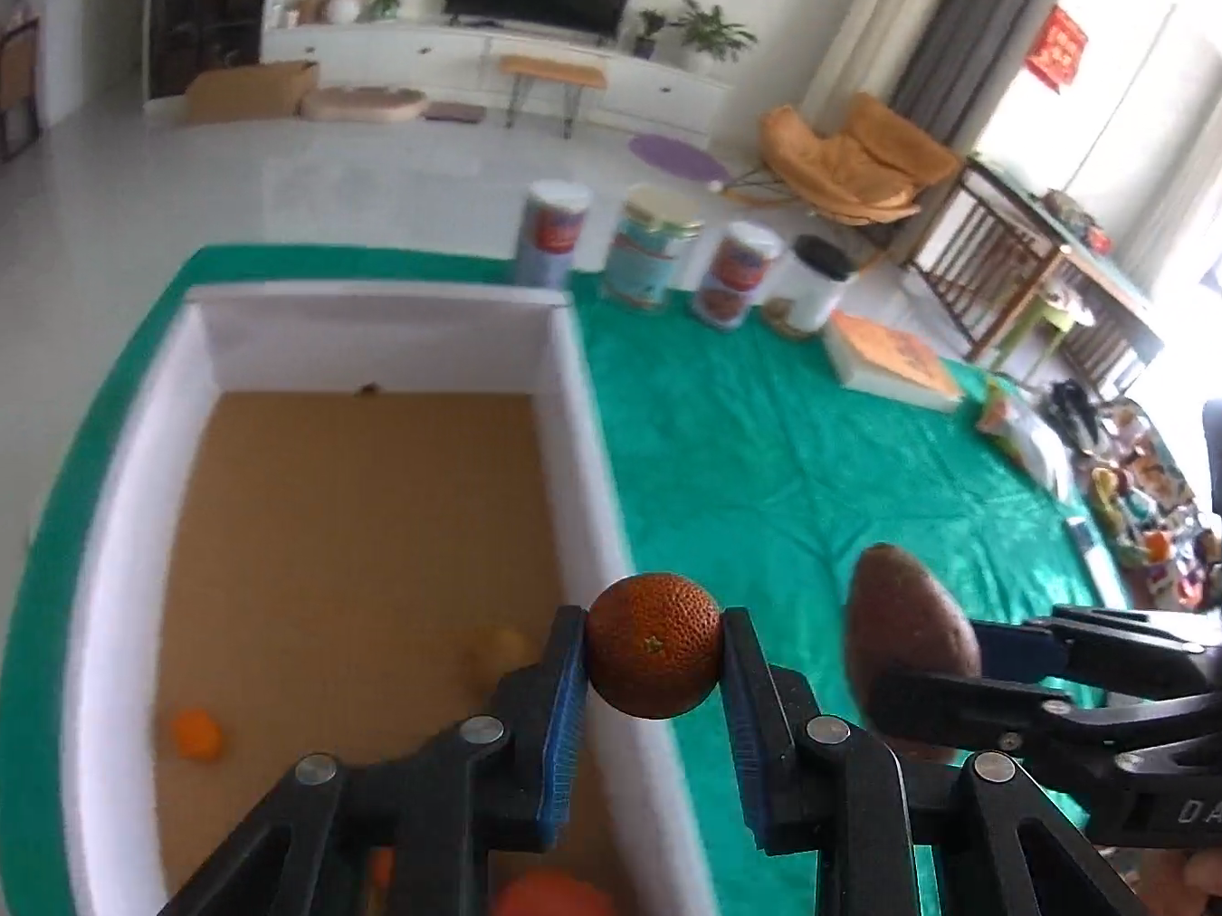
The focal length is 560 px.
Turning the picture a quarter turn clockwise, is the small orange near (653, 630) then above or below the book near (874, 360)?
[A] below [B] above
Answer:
B
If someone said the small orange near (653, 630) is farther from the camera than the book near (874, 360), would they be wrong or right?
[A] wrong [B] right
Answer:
A
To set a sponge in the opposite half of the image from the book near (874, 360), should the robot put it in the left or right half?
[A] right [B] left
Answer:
B
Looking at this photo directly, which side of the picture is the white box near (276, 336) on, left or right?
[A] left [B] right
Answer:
A
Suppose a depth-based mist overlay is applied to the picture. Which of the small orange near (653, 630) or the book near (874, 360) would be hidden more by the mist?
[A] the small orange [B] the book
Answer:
B
